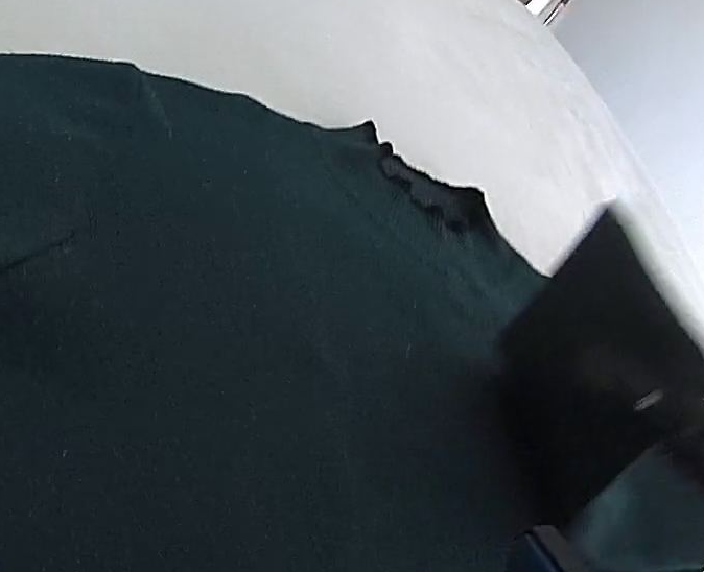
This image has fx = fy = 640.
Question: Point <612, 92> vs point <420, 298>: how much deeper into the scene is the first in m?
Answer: About 2.215 m.

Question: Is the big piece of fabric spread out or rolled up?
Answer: It is spread out, lying mostly flat on the pale surface.

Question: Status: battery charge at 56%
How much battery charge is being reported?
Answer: The battery charge is reported as 56%.

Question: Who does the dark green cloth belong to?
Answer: I can't tell who owns it from a photo.

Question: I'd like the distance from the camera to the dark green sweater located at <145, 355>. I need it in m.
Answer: Close to 0.220 m.

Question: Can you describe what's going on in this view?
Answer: A large piece of dark green fabric, which looks like a garment, lies across a pale surface and fills most of the view. A blurry black object, probably part of the gripper, reaches in at the lower right over the fabric.

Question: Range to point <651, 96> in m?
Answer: Maybe 2.375 m.

